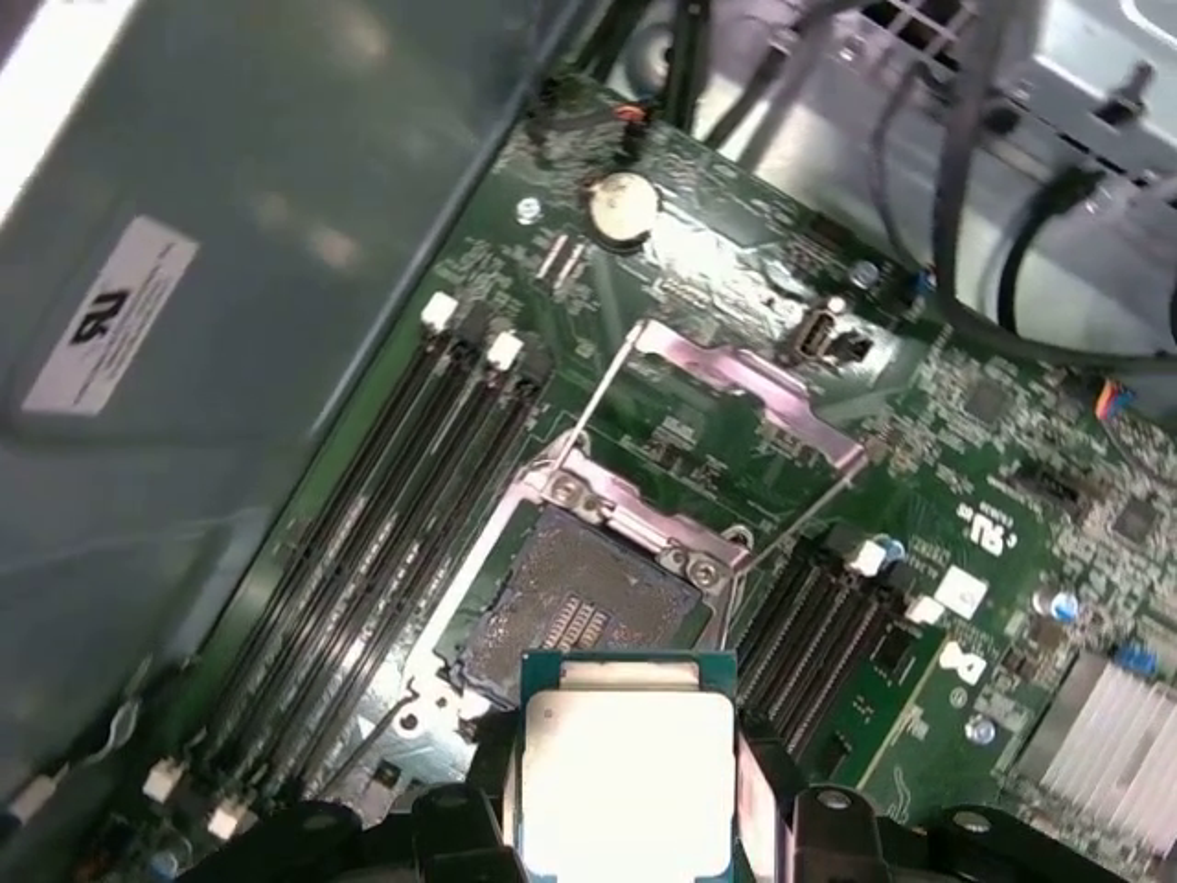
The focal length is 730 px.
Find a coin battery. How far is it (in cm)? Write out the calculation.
Pixel: (624, 206)
Endpoints: (623, 173), (623, 245)
Apparent size = 245 - 173 = 72 px
Actual size ~ 2.1 cm
Distance = focal length * actual size / apparent size = 730 * 2.1 / 72 = 21.3 cm
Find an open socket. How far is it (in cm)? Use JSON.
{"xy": [585, 609], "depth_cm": 21.2}
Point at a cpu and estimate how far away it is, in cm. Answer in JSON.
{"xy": [626, 775], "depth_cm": 14.8}
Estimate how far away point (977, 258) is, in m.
0.231
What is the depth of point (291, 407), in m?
0.181
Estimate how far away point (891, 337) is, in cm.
21.7
